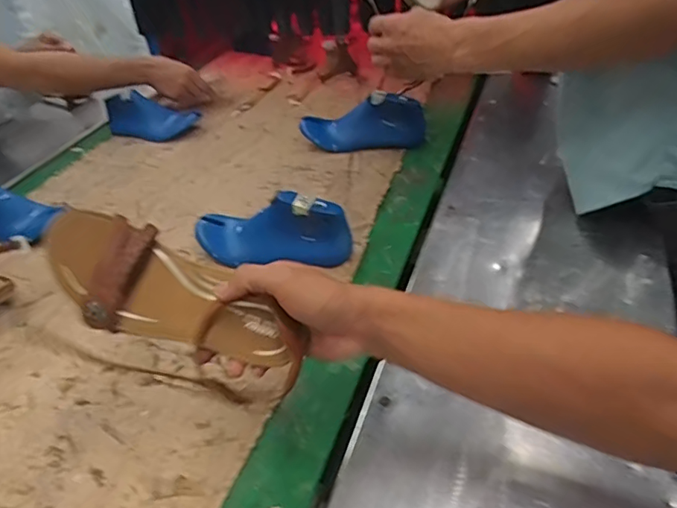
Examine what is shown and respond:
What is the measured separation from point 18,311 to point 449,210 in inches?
23.92

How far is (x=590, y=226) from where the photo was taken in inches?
27.15

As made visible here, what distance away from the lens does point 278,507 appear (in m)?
0.454

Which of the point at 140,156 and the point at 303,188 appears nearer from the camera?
the point at 303,188

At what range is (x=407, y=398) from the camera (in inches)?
20.96

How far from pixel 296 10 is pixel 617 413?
1210 millimetres

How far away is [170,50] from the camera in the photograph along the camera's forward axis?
149.4 cm

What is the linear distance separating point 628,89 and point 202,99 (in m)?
0.886

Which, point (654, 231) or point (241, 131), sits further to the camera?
point (241, 131)

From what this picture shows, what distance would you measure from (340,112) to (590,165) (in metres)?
0.567

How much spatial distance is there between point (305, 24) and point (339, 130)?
0.510 m

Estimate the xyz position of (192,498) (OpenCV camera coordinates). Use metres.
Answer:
(-0.130, 0.218, 0.465)

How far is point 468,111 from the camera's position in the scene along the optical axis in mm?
1042

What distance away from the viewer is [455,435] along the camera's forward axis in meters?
0.493

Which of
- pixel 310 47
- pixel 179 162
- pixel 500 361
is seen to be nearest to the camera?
pixel 500 361

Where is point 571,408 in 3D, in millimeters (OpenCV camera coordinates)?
(162, 107, 363)

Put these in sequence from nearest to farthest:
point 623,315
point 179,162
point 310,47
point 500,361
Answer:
point 500,361 → point 623,315 → point 179,162 → point 310,47

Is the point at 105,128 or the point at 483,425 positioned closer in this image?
the point at 483,425

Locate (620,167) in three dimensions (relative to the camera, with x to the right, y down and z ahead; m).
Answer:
(0.364, -0.112, 0.675)

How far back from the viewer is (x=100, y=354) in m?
0.604

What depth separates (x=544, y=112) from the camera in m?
0.970

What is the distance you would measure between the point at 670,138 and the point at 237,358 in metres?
0.563

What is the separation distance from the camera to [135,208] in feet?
2.893
